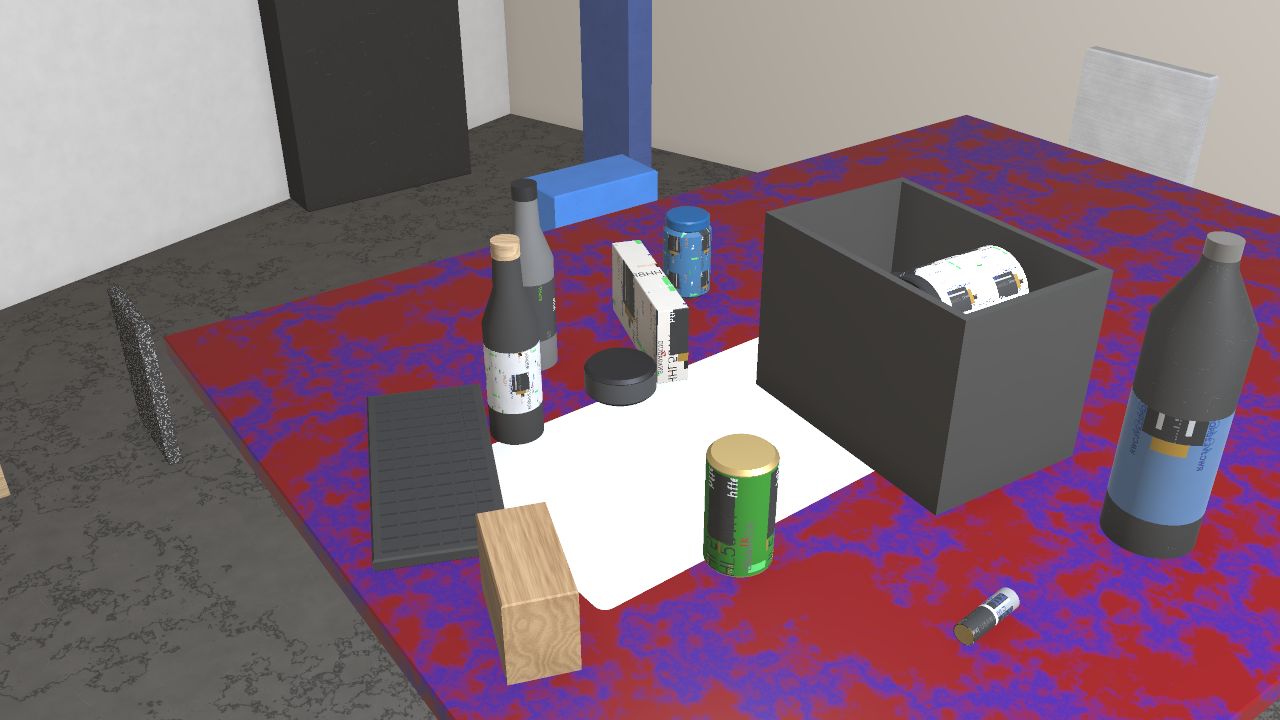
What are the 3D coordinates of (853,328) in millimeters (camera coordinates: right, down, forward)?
(219, -32, 1186)

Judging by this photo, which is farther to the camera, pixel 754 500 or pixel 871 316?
pixel 871 316

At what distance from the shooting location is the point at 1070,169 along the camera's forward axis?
1.996 meters

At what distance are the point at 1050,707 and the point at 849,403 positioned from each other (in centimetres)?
39.1

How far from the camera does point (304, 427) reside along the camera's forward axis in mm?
1295

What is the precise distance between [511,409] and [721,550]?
30.6 centimetres

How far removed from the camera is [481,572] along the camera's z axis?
1.041m

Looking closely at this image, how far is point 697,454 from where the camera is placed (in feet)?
4.091

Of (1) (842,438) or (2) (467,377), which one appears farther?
(2) (467,377)

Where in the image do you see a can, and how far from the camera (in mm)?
(740, 505), 1025 mm

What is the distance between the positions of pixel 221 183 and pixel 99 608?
1.925 m

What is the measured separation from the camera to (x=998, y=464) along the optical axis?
46.20 inches

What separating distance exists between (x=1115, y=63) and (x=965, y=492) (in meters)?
1.611

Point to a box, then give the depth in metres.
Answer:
(650, 309), 1.356 metres

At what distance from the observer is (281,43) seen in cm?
364.4

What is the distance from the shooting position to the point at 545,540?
98.3cm

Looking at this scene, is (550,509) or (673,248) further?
(673,248)

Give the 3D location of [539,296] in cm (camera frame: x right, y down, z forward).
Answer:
(-11.8, -7.4, 135.4)

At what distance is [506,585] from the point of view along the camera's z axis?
93.3 cm
